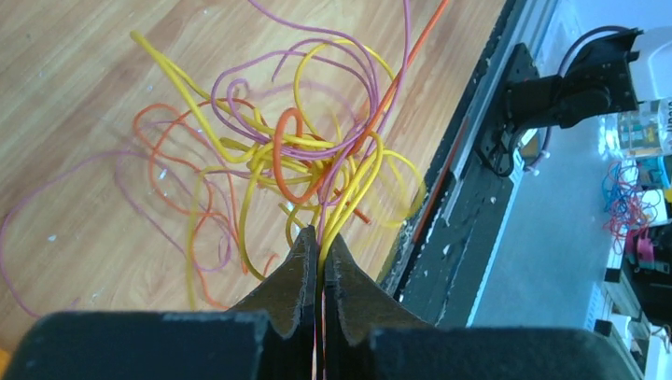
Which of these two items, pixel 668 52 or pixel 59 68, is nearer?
pixel 59 68

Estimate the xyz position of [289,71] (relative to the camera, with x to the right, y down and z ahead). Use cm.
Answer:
(-3.7, -9.4, 32.0)

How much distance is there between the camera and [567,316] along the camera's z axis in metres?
0.66

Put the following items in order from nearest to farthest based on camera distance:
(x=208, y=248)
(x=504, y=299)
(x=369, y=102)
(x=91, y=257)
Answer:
(x=91, y=257) → (x=208, y=248) → (x=369, y=102) → (x=504, y=299)

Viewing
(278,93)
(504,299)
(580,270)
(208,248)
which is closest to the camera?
(208,248)

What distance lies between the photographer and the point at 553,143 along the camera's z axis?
0.64m

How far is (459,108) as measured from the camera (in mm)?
481

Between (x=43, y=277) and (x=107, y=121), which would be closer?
(x=43, y=277)

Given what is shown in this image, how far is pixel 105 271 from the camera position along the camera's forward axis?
231 millimetres

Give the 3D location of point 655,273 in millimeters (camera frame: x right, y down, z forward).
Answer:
(2877, 748, 3675)

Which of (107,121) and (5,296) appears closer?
(5,296)

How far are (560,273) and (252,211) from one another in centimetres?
55.8

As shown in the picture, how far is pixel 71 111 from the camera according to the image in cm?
22.1

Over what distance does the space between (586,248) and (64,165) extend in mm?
789

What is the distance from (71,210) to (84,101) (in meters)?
0.06

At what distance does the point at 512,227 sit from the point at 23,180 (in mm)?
528

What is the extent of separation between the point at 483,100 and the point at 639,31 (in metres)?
0.17

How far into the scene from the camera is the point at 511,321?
53.9cm

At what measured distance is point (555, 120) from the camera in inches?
19.33

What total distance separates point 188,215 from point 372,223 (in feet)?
0.58

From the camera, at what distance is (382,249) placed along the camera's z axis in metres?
0.39

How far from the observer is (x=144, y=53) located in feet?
0.81

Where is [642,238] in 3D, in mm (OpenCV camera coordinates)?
(2702, 428, 3598)
